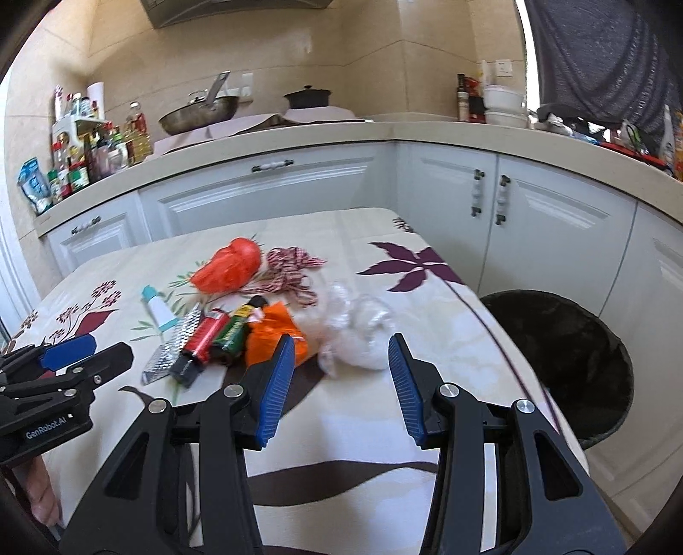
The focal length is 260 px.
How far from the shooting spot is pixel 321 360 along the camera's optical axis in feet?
0.552

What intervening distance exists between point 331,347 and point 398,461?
8.5 cm

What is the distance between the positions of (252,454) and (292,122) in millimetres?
777

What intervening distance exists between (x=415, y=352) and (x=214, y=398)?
146 millimetres

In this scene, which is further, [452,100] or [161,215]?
[452,100]

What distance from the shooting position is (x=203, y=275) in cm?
22.3

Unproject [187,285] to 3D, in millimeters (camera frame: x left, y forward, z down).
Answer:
(193, 286, 12)

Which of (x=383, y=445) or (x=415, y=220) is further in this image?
(x=415, y=220)

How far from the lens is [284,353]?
0.104m

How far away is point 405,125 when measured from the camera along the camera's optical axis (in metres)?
0.698

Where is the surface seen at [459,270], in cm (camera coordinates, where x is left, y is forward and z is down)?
(-33.8, 71.6, -1.6)

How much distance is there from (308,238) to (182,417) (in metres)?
0.328

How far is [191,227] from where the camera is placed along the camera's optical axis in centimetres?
64.5

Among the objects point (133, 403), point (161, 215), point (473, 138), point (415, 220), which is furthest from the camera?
point (415, 220)

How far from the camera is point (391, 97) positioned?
860 millimetres

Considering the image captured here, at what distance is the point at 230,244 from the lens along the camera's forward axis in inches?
10.72

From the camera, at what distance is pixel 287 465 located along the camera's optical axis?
4.48 inches
